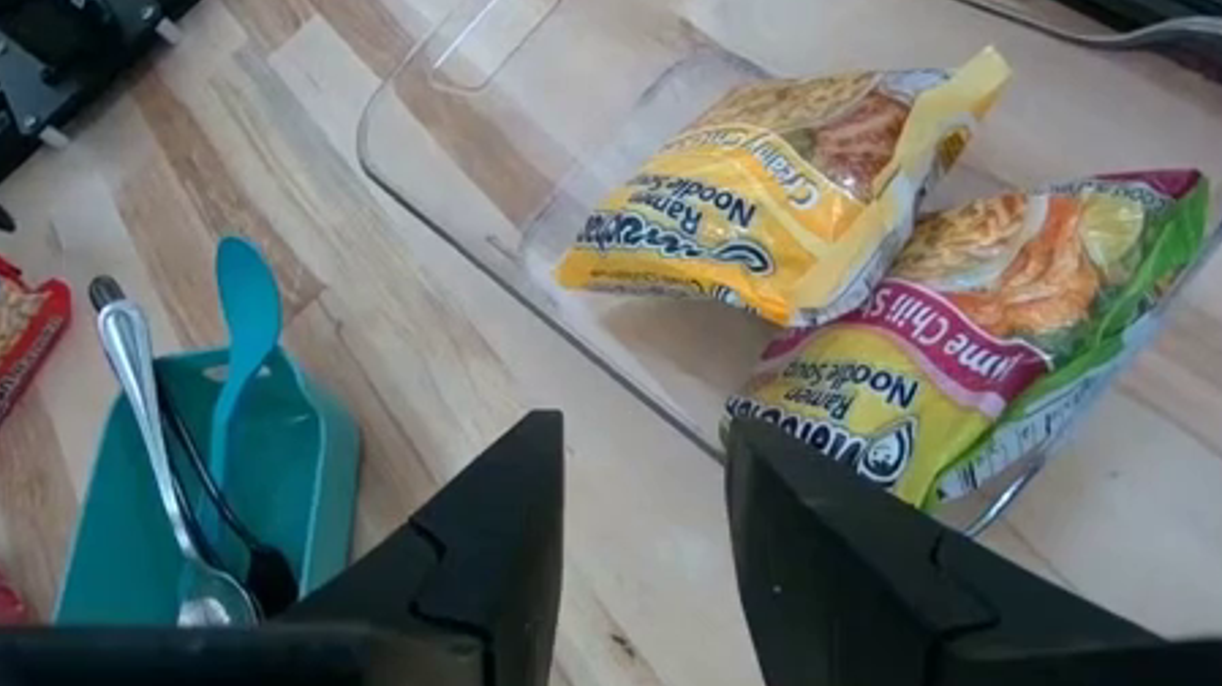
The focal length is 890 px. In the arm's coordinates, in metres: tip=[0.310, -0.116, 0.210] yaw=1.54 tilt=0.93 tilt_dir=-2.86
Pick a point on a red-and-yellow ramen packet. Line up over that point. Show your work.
Red-and-yellow ramen packet: at (937, 387)
Where the gripper would land: (854, 659)
Offset right in the picture ≈ 0.038 m
Offset up in the picture ≈ 0.052 m
Picture right, in the arm's axes = (cos(yaw), sin(yaw)) = (cos(1.54), sin(1.54)) = (0.031, 1.000)
Picture up, in the arm's axes = (-sin(yaw), cos(yaw)) = (-1.000, 0.031)
Move = offset right × picture right + offset up × picture up = 0.038 × (0.031, 1.000) + 0.052 × (-1.000, 0.031) = (-0.051, 0.040) m
New position = tip + move = (0.310, -0.116) + (-0.051, 0.040) = (0.259, -0.076) m
Length of the move = √((-0.051)² + 0.040²) = 0.065 m
Lined up before the move (within 0.02 m)? 0.065 ≥ 0.02, so no
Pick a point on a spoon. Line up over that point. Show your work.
Spoon: at (219, 605)
Where the gripper would land: (854, 659)
Offset right in the picture ≈ -0.250 m
Offset up in the picture ≈ 0.027 m
Picture right, in the arm's axes = (cos(yaw), sin(yaw)) = (cos(1.54), sin(1.54)) = (0.031, 1.000)
Picture up, in the arm's axes = (-sin(yaw), cos(yaw)) = (-1.000, 0.031)
Move = offset right × picture right + offset up × picture up = -0.250 × (0.031, 1.000) + 0.027 × (-1.000, 0.031) = (-0.035, -0.249) m
New position = tip + move = (0.310, -0.116) + (-0.035, -0.249) = (0.275, -0.365) m
Length of the move = √((-0.035)² + (-0.249)²) = 0.251 m
Lined up before the move (within 0.02 m)? 0.251 ≥ 0.02, so no
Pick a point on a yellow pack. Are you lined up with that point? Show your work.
Yellow pack: at (763, 213)
Where the gripper would land: (854, 659)
Offset right in the picture ≈ -0.002 m
Offset up in the picture ≈ 0.123 m
Picture right, in the arm's axes = (cos(yaw), sin(yaw)) = (cos(1.54), sin(1.54)) = (0.031, 1.000)
Picture up, in the arm's axes = (-sin(yaw), cos(yaw)) = (-1.000, 0.031)
Move = offset right × picture right + offset up × picture up = -0.002 × (0.031, 1.000) + 0.123 × (-1.000, 0.031) = (-0.123, 0.002) m
New position = tip + move = (0.310, -0.116) + (-0.123, 0.002) = (0.187, -0.114) m
Length of the move = √((-0.123)² + 0.002²) = 0.123 m
Lined up (within 0.02 m)? 0.123 ≥ 0.02, so no
